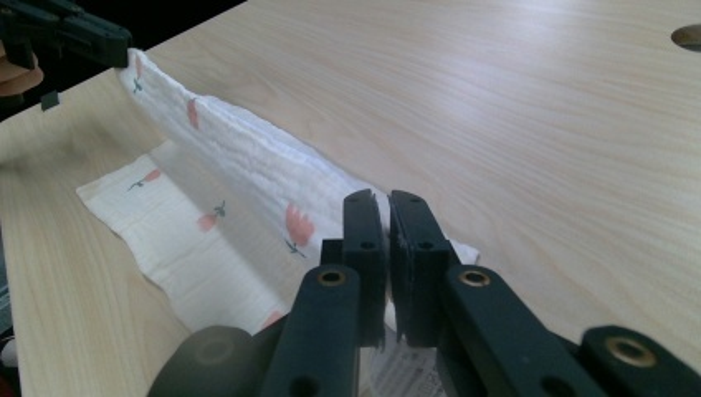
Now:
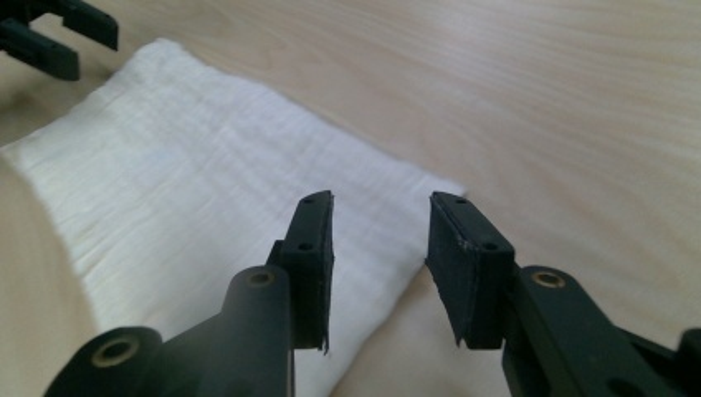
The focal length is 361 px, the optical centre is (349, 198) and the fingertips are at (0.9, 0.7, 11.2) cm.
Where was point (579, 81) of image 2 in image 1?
[563, 172]
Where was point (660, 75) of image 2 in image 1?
[625, 173]
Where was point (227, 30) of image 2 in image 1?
[274, 101]
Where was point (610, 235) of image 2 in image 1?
[585, 298]
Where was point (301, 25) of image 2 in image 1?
[337, 103]
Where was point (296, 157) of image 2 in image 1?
[334, 211]
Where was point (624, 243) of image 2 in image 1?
[595, 305]
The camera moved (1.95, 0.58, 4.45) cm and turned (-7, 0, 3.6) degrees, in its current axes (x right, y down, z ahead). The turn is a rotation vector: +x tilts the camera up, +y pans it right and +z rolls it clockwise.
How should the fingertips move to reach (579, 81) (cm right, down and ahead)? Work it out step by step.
Same point in image 1: (563, 172)
Lens distortion: small
With the camera's turn undone = (563, 172) rotated by (7, 0, -3.6) degrees = (564, 113)
Parallax in y = 113 − 81 = 32 px
Pixels from centre = 113 − 198 = -85 px
Depth = (focal length × move down − pixels from centre × move ahead) ÷ parallax = (361 × 0.58 − (-85) × 4.45) ÷ 32 = (209.38 − (-378.25)) ÷ 32 = 587.63 ÷ 32 = 18.4 cm
Right of the camera ≈ 11.9 cm
Down from the camera ≈ -6.0 cm
Offset = (right, down, depth) − fingertips = (11.9, -6.0, 18.4) − (0.9, 0.7, 11.2) = (11.0, -6.7, 7.2) cm
If I closed now, would that point be between the fingertips? no
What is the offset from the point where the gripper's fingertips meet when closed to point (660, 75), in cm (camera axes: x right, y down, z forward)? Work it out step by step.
Same point in image 1: (625, 173)
Lens distortion: small
With the camera's turn undone = (625, 173) rotated by (7, 0, -3.6) degrees = (627, 110)
Parallax in y = 110 − 75 = 35 px
Pixels from centre = 110 − 198 = -88 px
Depth = (focal length × move down − pixels from centre × move ahead) ÷ parallax = (361 × 0.58 − (-88) × 4.45) ÷ 35 = (209.38 − (-391.6)) ÷ 35 = 600.98 ÷ 35 = 17.2 cm
Right of the camera ≈ 15.0 cm
Down from the camera ≈ -5.9 cm
Offset = (right, down, depth) − fingertips = (15.0, -5.9, 17.2) − (0.9, 0.7, 11.2) = (14.1, -6.6, 6.0) cm
If I closed now, would that point be between the fingertips? no
